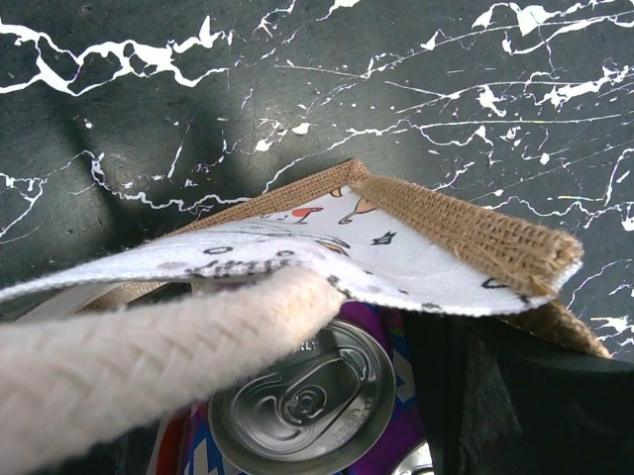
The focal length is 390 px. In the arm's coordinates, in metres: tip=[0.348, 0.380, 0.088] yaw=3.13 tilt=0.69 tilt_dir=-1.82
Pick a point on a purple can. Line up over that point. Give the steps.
Purple can: pixel (302, 401)
Spot straight below the gripper: (296, 285)
Gap right in the image ~ -0.007 m
Gap up in the image ~ -0.019 m
Image right, in the arm's axes = (cos(yaw), sin(yaw)) = (cos(3.13), sin(3.13)) = (-1.000, 0.012)
Image up, in the arm's axes = (-sin(yaw), cos(yaw)) = (-0.012, -1.000)
Move = gap right * image right + gap up * image up = -0.007 * (-1.000, 0.012) + (-0.019) * (-0.012, -1.000) = (0.007, 0.019) m
Goal = tip + move = (0.348, 0.380) + (0.007, 0.019) = (0.355, 0.399) m
Length of the move = sqrt(0.007**2 + 0.019**2) = 0.02025 m
Lined up before moving (within 0.02 m)? 0.02025 >= 0.02, so no
